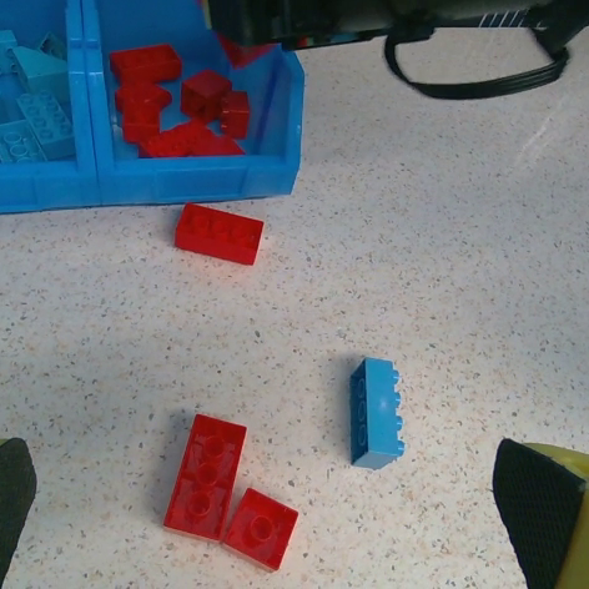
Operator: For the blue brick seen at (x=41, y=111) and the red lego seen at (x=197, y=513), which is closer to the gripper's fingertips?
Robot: red lego
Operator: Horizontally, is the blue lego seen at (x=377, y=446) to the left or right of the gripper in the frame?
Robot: right
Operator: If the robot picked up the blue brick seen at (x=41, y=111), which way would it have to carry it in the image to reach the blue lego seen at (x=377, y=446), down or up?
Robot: down
